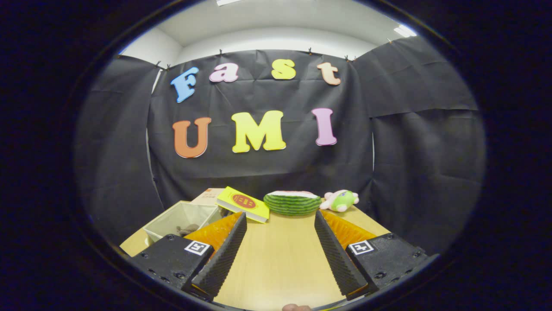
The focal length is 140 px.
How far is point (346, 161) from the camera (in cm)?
102.2
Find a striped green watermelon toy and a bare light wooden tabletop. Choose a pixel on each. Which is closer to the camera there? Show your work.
Striped green watermelon toy: pixel (292, 201), depth ~ 64.7 cm
Bare light wooden tabletop: pixel (280, 259), depth ~ 36.8 cm
Depths: 36.8 < 64.7
Closer: bare light wooden tabletop
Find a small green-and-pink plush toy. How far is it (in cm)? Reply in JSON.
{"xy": [341, 200], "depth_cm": 63.3}
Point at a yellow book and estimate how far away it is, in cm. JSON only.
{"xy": [242, 204], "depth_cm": 64.5}
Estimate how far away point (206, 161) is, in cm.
89.6
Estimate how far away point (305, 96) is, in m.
0.97
